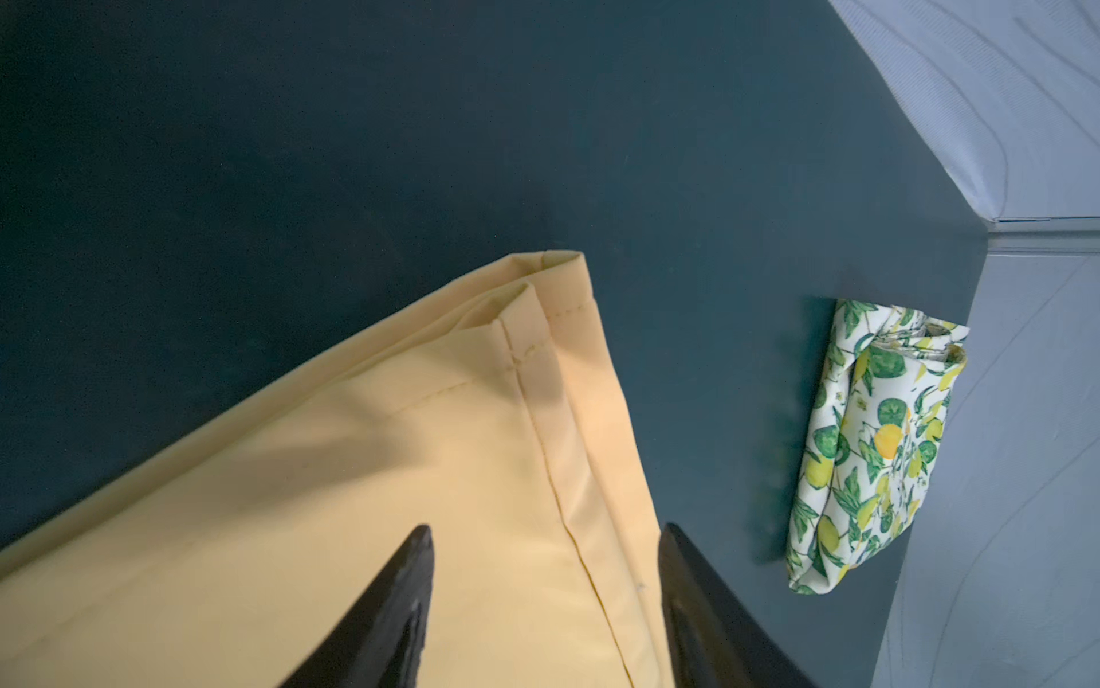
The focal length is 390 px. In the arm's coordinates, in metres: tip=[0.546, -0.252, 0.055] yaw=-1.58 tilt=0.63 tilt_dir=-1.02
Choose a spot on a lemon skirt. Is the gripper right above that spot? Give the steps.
Lemon skirt: pixel (456, 421)
Where the gripper would land: (483, 489)
Error right in the picture ≈ -0.009 m
Error up in the picture ≈ 0.023 m
Picture right, in the arm's axes = (cos(yaw), sin(yaw)) = (cos(-1.58), sin(-1.58)) = (-0.009, -1.000)
Picture up, in the arm's axes = (-sin(yaw), cos(yaw)) = (1.000, -0.009)
Move = error right × picture right + error up × picture up = -0.009 × (-0.009, -1.000) + 0.023 × (1.000, -0.009) = (0.023, 0.009) m
Goal = tip + move = (0.546, -0.252) + (0.023, 0.009) = (0.569, -0.243) m
Distance to move = √(0.023² + 0.009²) = 0.025 m
Lined up (within 0.02 m)? 0.025 ≥ 0.02, so no
